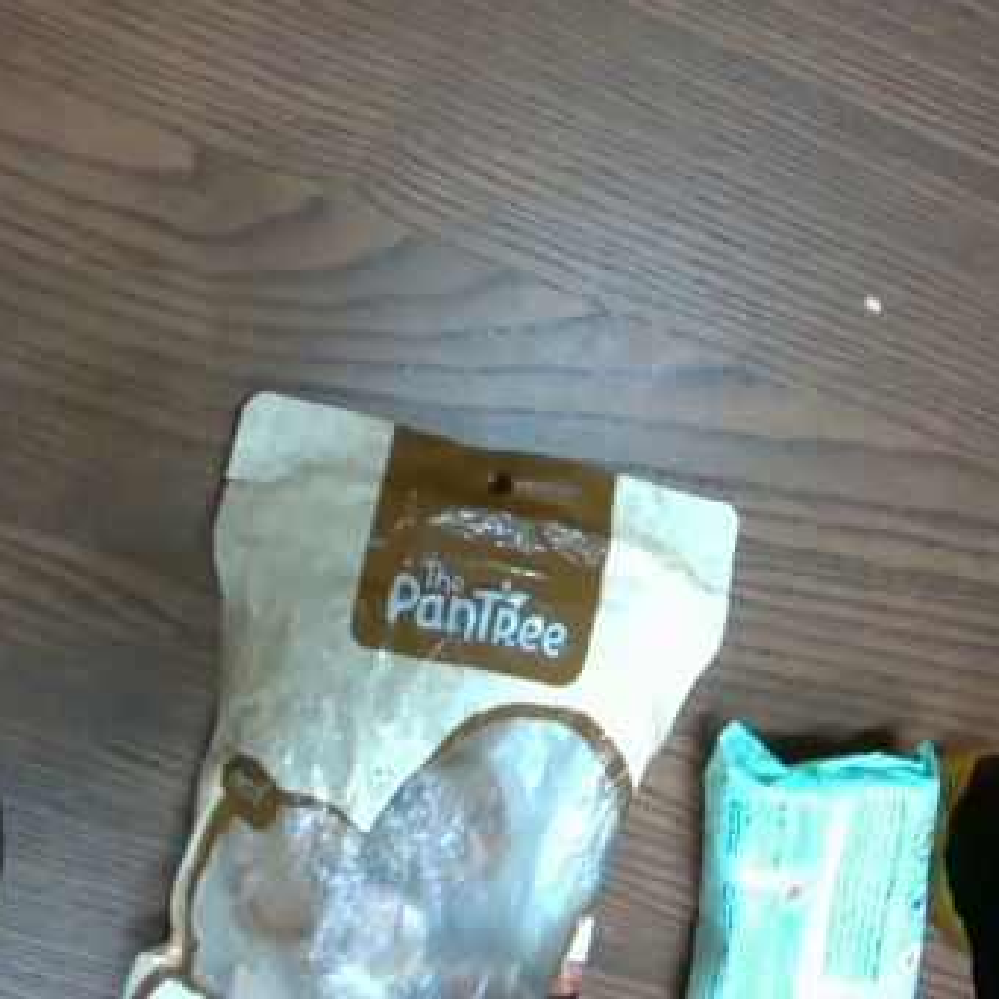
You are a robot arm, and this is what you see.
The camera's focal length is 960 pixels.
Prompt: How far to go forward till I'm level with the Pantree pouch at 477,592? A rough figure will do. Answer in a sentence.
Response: The approach-axis offset between the TCP and the Pantree pouch at 477,592 is 16 cm.

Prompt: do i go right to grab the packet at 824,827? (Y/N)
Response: Y

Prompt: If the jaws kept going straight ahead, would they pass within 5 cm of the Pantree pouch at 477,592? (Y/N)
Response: N

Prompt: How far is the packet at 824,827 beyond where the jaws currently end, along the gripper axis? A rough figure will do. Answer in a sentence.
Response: Projected onto the approach axis, the distance from the fingertips to the packet at 824,827 comes to 14 cm.

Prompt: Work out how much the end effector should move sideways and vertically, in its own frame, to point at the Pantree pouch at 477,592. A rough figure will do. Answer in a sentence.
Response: The sideways and vertical offset from the gripper's axis to the Pantree pouch at 477,592 is 1 cm right and 8 cm down.

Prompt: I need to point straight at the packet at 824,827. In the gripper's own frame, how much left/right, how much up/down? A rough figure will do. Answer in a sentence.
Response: The alignment correction needed for the packet at 824,827 in the tool frame is 12 cm right and 15 cm down.

